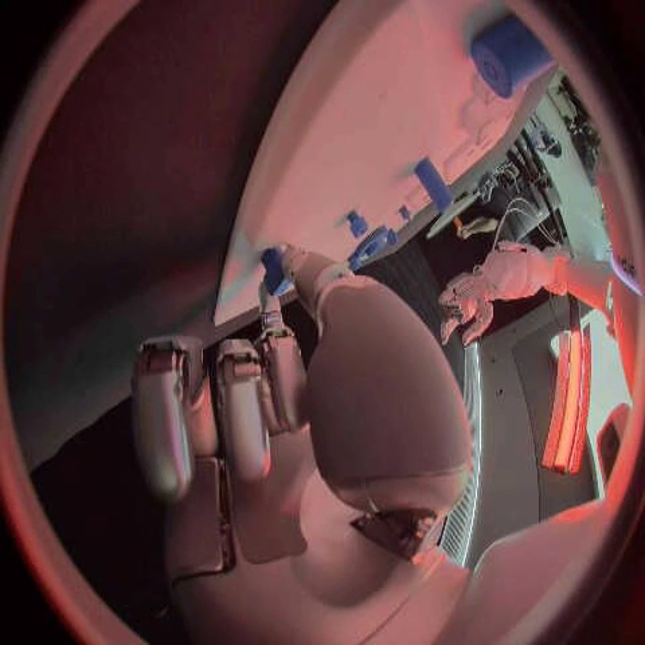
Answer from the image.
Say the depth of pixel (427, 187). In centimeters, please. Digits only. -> 11.4
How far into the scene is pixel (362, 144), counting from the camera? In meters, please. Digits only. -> 0.067
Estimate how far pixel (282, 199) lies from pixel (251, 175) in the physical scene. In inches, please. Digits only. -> 0.7
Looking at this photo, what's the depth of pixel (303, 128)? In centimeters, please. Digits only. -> 4.9
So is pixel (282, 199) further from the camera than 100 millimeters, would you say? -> No
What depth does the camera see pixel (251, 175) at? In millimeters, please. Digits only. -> 68
